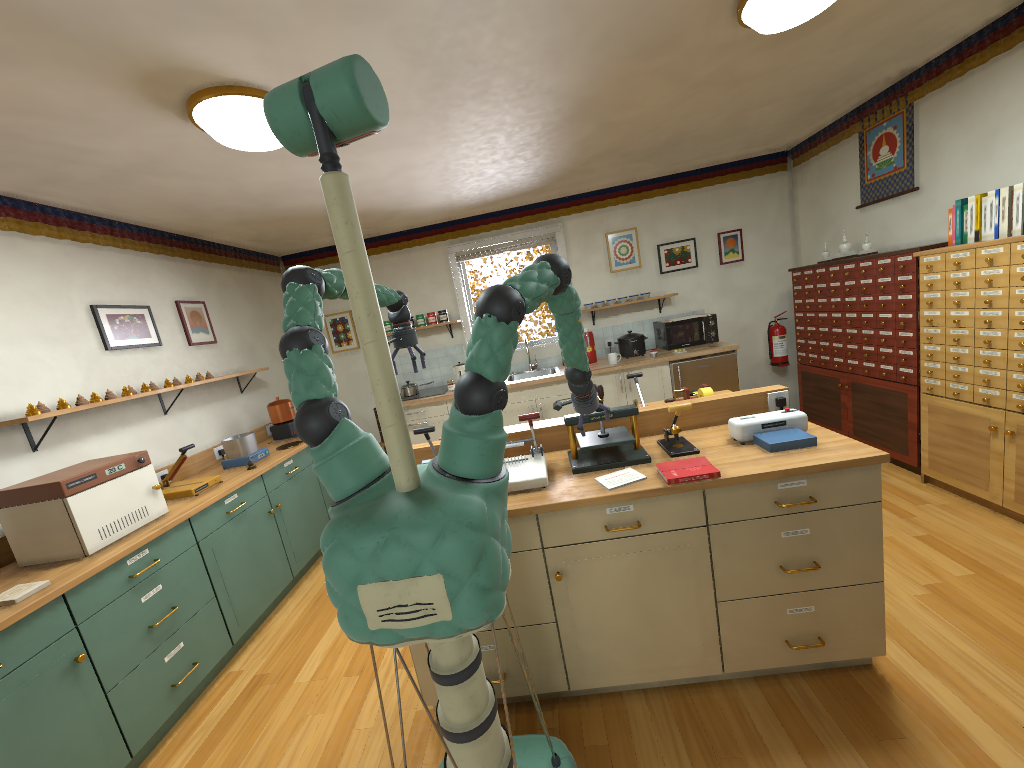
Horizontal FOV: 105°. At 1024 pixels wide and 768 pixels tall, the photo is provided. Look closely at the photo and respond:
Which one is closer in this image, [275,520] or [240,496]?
[240,496]

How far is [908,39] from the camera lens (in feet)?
6.668

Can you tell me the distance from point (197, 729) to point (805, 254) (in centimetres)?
525.7

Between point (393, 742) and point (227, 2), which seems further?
point (393, 742)

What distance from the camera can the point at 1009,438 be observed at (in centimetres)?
195.6

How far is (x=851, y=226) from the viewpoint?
3.094m

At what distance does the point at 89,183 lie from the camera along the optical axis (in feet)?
6.364

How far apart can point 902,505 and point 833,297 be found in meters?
1.528

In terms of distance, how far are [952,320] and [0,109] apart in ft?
13.931

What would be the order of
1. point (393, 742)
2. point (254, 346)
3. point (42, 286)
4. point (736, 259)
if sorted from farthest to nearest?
point (736, 259) > point (254, 346) > point (42, 286) > point (393, 742)

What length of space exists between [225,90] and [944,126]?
3.732 m

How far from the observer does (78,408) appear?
1.901 meters

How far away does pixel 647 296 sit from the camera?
377.4cm

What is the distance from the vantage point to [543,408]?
3.560 m

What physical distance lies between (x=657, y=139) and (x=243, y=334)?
140.74 inches

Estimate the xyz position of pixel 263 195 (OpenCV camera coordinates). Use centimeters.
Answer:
(-154.7, -117.4, 245.9)

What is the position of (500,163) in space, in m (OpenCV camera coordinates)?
(-0.077, -1.484, 2.657)

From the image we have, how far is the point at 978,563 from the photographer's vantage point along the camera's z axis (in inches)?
71.41

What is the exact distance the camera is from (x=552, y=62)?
1670 millimetres

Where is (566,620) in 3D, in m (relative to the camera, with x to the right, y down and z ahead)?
(0.195, 0.848, 1.415)

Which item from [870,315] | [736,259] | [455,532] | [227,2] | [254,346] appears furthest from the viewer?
[736,259]

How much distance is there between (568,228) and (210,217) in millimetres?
2852
